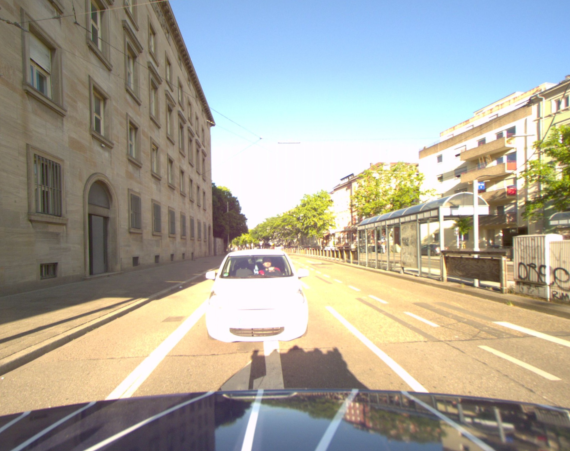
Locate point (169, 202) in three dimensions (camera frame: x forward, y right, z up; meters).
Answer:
(21.85, -9.39, 1.79)

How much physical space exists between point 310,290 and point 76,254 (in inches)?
367

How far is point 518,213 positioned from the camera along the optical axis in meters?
32.7

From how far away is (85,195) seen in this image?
11134 millimetres

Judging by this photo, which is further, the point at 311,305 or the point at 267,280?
the point at 311,305

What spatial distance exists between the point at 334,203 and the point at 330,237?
894 cm

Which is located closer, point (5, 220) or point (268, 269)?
point (268, 269)

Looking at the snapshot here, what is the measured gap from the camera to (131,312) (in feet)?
22.2

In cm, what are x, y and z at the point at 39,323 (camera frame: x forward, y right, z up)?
(540, -532, -210)

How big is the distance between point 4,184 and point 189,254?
19.9 metres

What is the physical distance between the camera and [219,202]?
163 feet

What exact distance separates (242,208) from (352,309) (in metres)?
55.8

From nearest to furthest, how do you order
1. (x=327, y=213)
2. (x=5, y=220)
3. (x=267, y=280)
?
(x=267, y=280)
(x=5, y=220)
(x=327, y=213)

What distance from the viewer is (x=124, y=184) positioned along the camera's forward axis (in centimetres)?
1459

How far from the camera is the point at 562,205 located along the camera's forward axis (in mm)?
26056

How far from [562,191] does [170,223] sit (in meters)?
32.0

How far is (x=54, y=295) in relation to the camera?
826 centimetres

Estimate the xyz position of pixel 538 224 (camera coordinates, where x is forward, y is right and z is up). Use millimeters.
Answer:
(30916, 25400, -77)

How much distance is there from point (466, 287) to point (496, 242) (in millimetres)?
31171

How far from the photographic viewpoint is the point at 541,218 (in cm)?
3073

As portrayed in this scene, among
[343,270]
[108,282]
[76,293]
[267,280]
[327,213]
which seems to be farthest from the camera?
[327,213]

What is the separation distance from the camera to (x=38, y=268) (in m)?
8.54

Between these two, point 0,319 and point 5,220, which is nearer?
point 0,319
